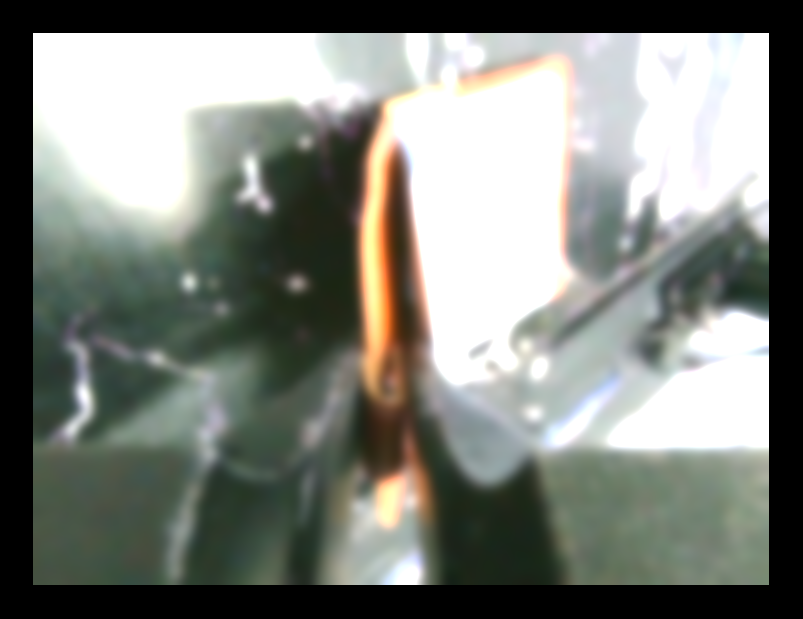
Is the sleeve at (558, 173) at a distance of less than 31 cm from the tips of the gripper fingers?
Yes.
